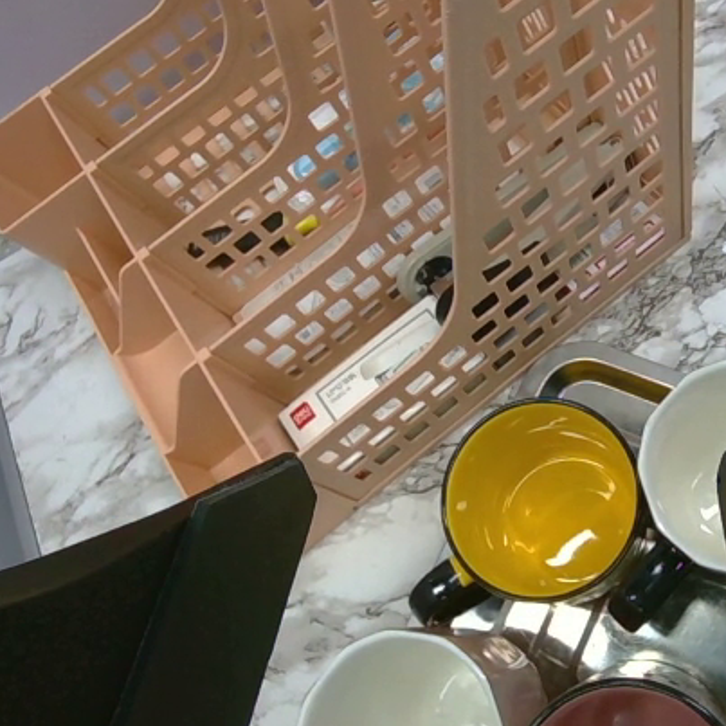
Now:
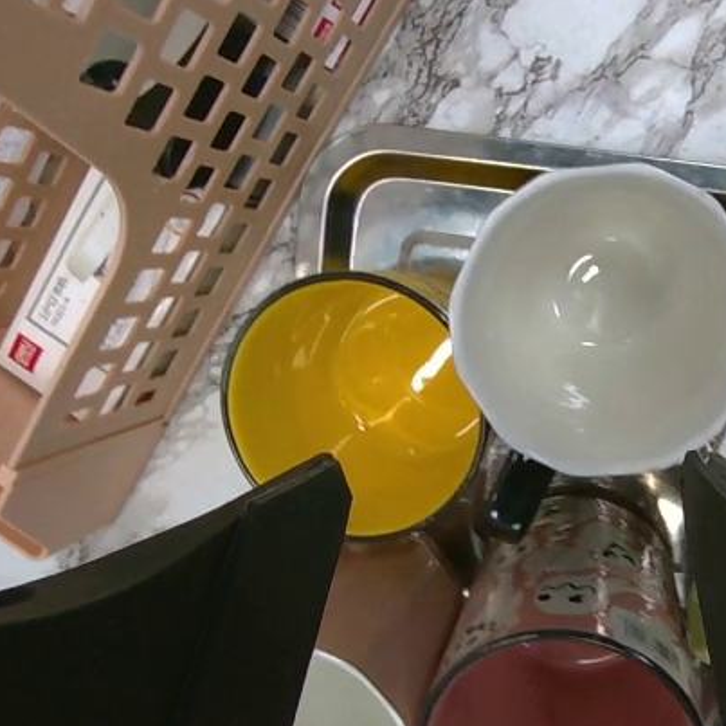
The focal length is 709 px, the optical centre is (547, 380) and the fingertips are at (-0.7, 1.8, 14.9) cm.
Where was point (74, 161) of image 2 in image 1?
[389, 310]
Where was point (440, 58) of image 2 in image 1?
[651, 316]
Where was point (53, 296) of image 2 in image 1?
[340, 383]
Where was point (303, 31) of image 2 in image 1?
[582, 267]
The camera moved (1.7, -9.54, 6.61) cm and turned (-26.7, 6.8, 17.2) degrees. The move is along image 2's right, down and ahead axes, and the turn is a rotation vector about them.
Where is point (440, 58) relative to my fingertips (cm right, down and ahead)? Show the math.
Match in image 1: (651, 316)
Lens distortion: small
Without the rotation = (651, 316) rotated by (26.7, -6.8, -17.2) degrees = (493, -75)
Parallax in y = -75 − 58 = -133 px
Pixels from centre = -75 − 380 = -455 px
Depth = (focal length × move down − pixels from centre × move ahead) ÷ parallax = (709 × (-9.54) − (-455) × 6.61) ÷ (-133) = (-6763.86 − (-3007.55)) ÷ (-133) = -3756.31 ÷ (-133) = 28.2 cm
Right of the camera = (x − centre x) × depth ÷ focal length = (440 − 547) × 28.2 ÷ 709 = -4.3 cm
Down from the camera = (y − centre y) × depth ÷ focal length = (58 − 380) × 28.2 ÷ 709 = -12.8 cm
Offset = (right, down, depth) − fingertips = (-4.3, -12.8, 28.2) − (-0.7, 1.8, 14.9) = (-3.6, -14.6, 13.3) cm
Between the fingers? no
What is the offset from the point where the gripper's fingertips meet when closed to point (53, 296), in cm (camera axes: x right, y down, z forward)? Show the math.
Match in image 1: (340, 383)
Lens distortion: small
Without the rotation = (340, 383) rotated by (26.7, -6.8, -17.2) degrees = (178, 113)
Parallax in y = 113 − 296 = -183 px
Pixels from centre = 113 − 380 = -267 px
Depth = (focal length × move down − pixels from centre × move ahead) ÷ parallax = (709 × (-9.54) − (-267) × 6.61) ÷ (-183) = (-6763.86 − (-1764.87)) ÷ (-183) = -4998.99 ÷ (-183) = 27.3 cm
Right of the camera ≈ -19.3 cm
Down from the camera ≈ -3.3 cm
Offset = (right, down, depth) − fingertips = (-19.3, -3.3, 27.3) − (-0.7, 1.8, 14.9) = (-18.6, -5.1, 12.4) cm
Between the fingers? no
